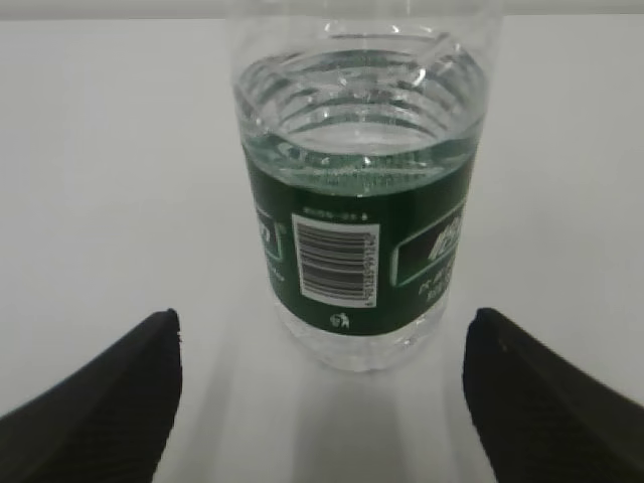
**Point the gripper at the bottle located at (x=363, y=200): going by the camera picture, up or down?**
up

**What's the camera's distance to the bottle located at (x=363, y=200)? Round it.**
4 inches

